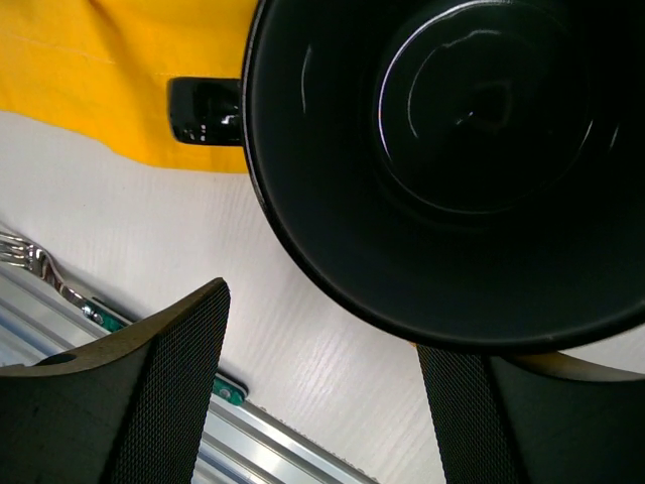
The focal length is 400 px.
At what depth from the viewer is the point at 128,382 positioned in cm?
7.5

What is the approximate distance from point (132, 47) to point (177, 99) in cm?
10.8

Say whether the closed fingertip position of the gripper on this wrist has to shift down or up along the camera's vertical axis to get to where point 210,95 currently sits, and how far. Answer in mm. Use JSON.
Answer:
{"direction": "up", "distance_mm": 54}

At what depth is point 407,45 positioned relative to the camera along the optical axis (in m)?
0.124

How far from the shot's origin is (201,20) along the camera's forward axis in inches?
6.44

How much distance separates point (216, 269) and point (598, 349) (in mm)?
178

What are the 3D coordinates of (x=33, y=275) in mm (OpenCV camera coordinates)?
(-198, 23, 266)

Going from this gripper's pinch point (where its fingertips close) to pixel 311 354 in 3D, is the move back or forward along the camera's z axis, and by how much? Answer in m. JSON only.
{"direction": "forward", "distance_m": 0.058}

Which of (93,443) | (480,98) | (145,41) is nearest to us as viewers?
(93,443)

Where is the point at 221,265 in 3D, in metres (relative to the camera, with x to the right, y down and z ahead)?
(-0.054, 0.013, 0.207)

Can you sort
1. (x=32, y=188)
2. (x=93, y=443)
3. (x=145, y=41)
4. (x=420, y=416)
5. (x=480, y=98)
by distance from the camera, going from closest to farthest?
1. (x=93, y=443)
2. (x=480, y=98)
3. (x=145, y=41)
4. (x=420, y=416)
5. (x=32, y=188)

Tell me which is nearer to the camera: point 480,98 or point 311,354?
point 480,98

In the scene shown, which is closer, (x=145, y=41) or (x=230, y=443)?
(x=145, y=41)

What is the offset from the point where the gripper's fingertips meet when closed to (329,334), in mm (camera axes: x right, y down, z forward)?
(5, 29, 49)

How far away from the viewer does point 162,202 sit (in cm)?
20.6

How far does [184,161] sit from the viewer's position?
18.9cm

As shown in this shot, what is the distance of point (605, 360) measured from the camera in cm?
15.7

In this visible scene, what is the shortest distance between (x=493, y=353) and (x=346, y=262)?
0.035 metres

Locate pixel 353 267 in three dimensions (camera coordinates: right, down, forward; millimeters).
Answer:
(6, 6, 87)

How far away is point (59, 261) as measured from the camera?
0.253m

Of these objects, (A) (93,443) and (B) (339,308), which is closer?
(A) (93,443)

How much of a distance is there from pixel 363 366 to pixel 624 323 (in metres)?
0.143

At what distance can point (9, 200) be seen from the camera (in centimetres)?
24.9

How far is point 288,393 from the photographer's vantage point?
22.3 cm

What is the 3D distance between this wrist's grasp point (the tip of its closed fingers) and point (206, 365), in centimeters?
4.8

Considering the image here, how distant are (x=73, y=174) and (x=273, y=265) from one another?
13.1 centimetres

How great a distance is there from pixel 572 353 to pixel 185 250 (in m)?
0.189
